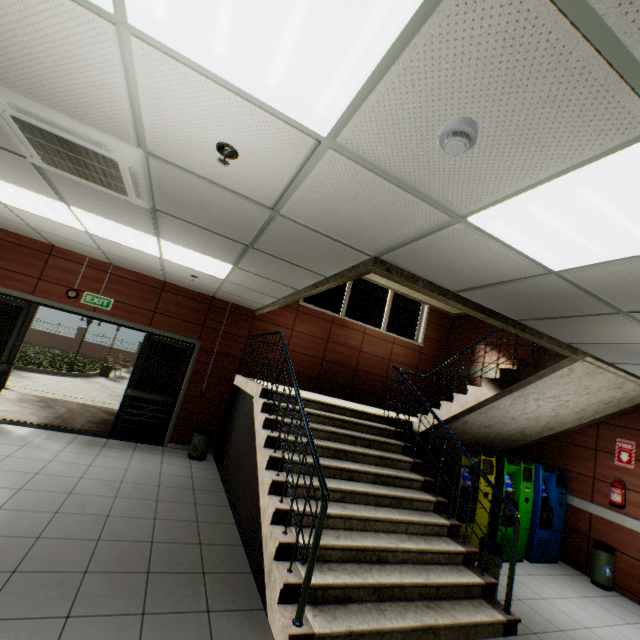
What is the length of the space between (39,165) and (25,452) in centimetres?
429

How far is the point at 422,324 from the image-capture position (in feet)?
31.6

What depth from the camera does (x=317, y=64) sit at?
1.32 metres

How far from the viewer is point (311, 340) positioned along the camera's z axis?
8086 millimetres

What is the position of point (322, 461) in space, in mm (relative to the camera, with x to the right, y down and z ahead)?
(33, 1883, 4258)

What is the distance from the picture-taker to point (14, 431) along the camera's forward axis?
5.40 m

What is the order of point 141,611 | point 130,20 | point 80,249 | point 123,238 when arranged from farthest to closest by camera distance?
point 80,249 > point 123,238 > point 141,611 > point 130,20

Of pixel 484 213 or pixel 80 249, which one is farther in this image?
pixel 80 249

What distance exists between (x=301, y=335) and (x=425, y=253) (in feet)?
18.2

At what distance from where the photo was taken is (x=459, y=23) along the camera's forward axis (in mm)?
1058

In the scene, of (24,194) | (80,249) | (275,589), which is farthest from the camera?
(80,249)

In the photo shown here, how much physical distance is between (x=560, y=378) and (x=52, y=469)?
7365 millimetres

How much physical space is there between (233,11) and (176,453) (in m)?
6.91

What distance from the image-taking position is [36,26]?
4.84ft

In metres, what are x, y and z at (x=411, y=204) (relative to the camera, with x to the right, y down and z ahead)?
(0.59, -0.75, 2.07)

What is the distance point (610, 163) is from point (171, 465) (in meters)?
6.65

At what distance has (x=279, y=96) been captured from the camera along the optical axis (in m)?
1.52

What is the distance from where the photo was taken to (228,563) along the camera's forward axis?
3365 mm

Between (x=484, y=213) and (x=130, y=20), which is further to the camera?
(x=484, y=213)

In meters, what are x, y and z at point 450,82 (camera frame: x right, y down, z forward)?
(0.51, -0.93, 1.25)

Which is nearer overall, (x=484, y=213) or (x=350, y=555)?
(x=484, y=213)

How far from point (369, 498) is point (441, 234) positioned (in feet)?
11.2

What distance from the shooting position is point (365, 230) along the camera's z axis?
255 cm
